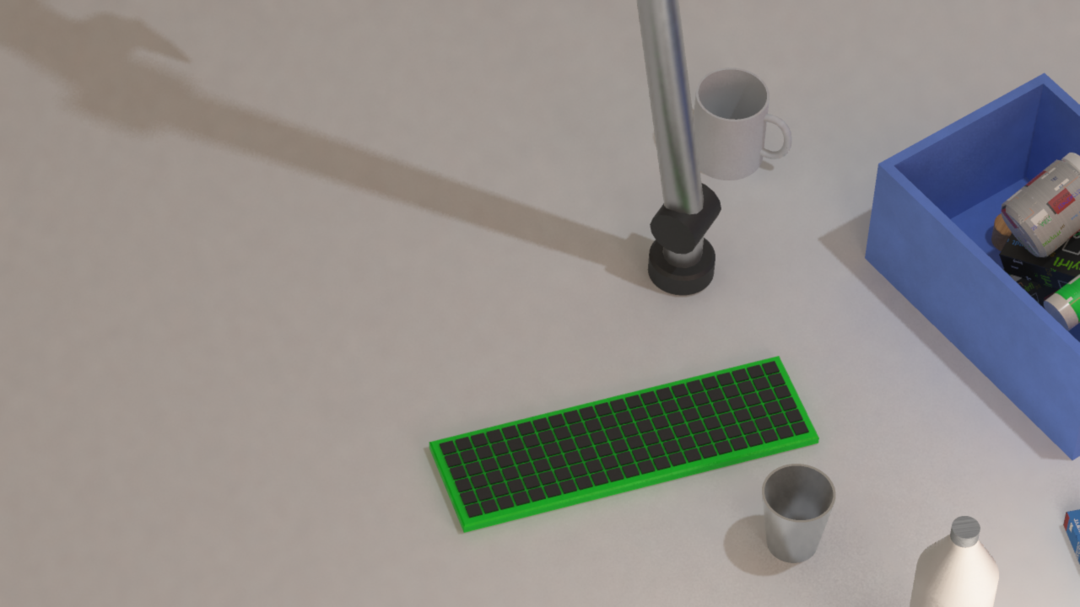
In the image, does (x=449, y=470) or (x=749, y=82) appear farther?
(x=749, y=82)

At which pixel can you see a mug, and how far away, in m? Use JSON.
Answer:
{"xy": [734, 124], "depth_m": 4.802}

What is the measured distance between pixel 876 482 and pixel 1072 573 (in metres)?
0.251

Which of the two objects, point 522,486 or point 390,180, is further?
point 390,180

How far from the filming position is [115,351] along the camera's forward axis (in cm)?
467.3

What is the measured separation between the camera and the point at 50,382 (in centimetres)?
464.0

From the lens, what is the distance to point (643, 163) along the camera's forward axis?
16.057 ft

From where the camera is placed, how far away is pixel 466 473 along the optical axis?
14.929 ft

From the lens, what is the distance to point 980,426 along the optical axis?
464.1cm

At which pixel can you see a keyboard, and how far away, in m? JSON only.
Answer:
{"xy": [622, 443], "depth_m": 4.585}

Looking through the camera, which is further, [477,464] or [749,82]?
[749,82]

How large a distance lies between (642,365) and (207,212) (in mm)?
573

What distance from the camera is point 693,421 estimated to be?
461.1cm

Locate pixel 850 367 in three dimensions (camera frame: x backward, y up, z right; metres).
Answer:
(-4.693, -0.075, 0.367)

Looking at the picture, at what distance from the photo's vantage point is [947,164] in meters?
4.753

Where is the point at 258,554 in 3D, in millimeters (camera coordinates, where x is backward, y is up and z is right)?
(-4488, -284, -318)

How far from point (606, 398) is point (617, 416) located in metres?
0.032

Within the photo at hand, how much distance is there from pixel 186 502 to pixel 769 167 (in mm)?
872

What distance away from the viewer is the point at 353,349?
4687mm
